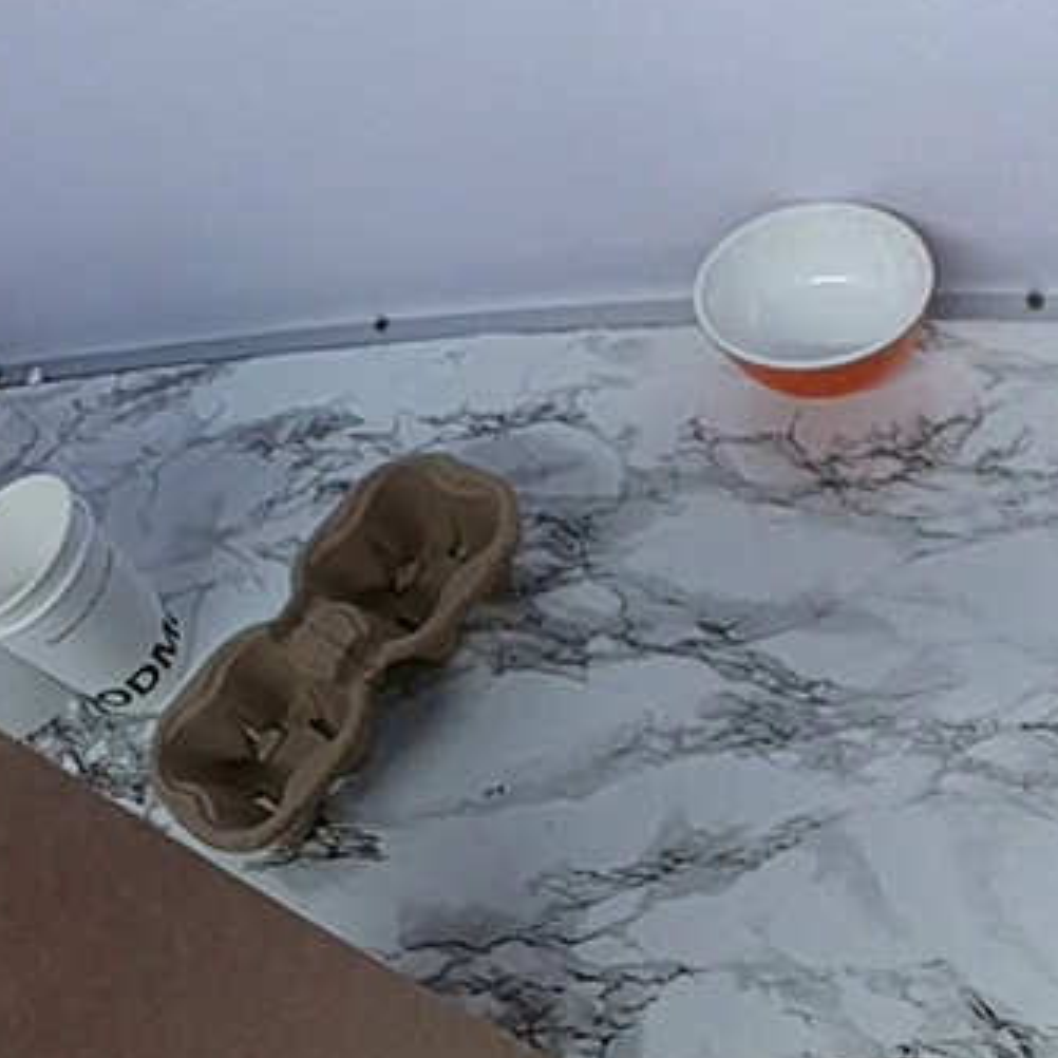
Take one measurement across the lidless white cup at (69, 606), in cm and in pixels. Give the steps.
Actual span ≈ 7.1 cm
Endpoints: (21, 655), (119, 556)
Span in pixels = √((119 − 21)² + (655 − 556)²) = 139 px
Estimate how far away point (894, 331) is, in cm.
44.0
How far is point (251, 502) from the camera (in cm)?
65.7
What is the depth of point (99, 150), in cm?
65.7
